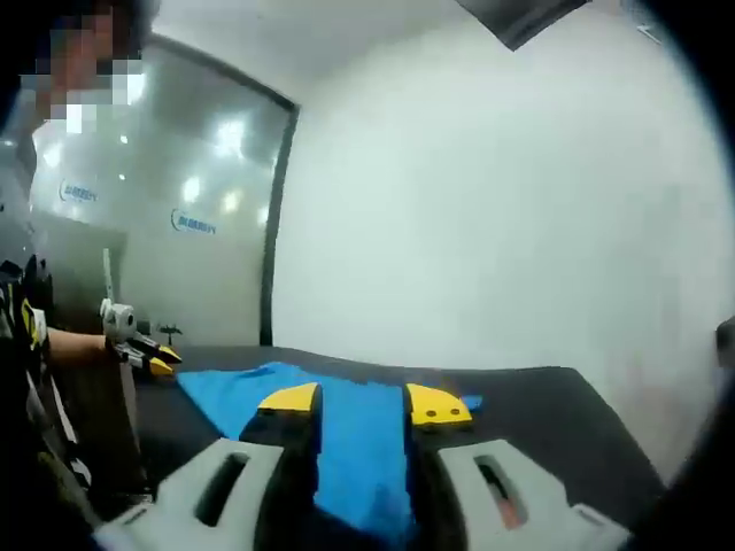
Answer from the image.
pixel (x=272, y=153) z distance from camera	128.0 centimetres
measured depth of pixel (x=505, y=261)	58.0 centimetres
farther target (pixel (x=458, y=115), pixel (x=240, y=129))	Pixel (x=240, y=129)
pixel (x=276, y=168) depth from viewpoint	130.2 centimetres
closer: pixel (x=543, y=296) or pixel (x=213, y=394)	Pixel (x=213, y=394)
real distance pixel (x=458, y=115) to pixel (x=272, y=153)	109.1 centimetres
